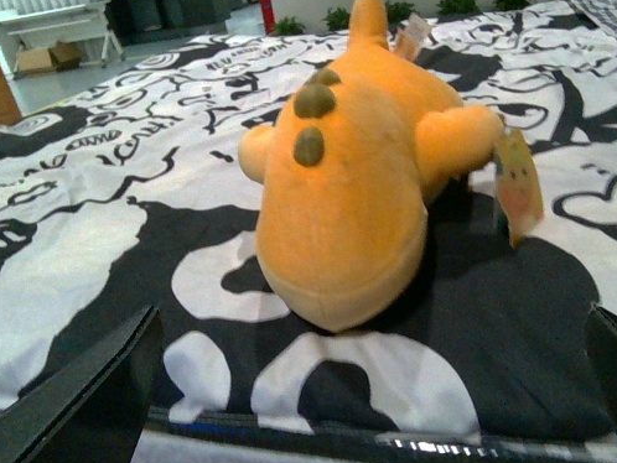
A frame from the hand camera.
Distance of the paper tag located at (x=518, y=178) from the lens?
Around 32.2 centimeters.

how far away is the point at (x=395, y=108) from the camera in this shot
Around 30.2 centimeters.

distance from camera to the point at (x=208, y=422)?
Around 27.7 centimeters.

Let me check the distance from the paper tag located at (x=518, y=178) to the point at (x=456, y=47).
Around 69.7 centimeters.

whats closer to the camera the point at (x=559, y=258) or the point at (x=456, y=47)
The point at (x=559, y=258).

